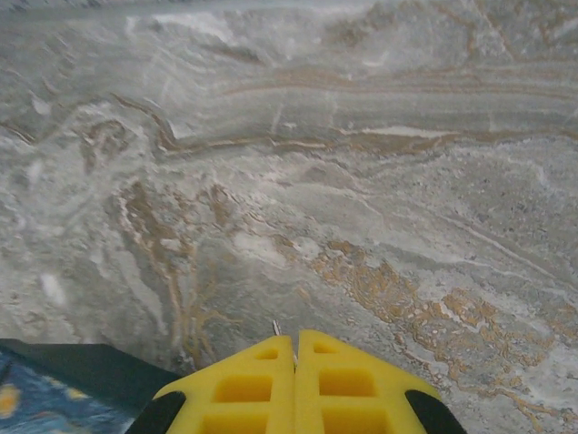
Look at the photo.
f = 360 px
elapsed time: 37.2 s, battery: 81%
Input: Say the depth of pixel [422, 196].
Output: about 206 mm
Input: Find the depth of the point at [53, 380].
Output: about 145 mm
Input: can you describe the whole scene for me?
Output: the view is mostly a grey stone-look surface with brown and white veins running through it. a pair of yellow gripper fingers sits at the bottom, nearly touching each other. in the bottom left corner there's part of a dark-edged item with a blue patterned face.
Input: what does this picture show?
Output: it shows a yellow two-fingered gripper over a marbled grey and brown surface, with part of a dark and blue item in the corner.
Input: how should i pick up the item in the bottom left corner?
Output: bring more of it into view first, then grip it gently by an edge, since only a corner is showing.
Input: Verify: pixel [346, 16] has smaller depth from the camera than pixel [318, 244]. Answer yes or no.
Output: no
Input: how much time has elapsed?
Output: 37.2 seconds have elapsed.
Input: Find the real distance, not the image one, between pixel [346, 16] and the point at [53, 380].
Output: about 286 mm
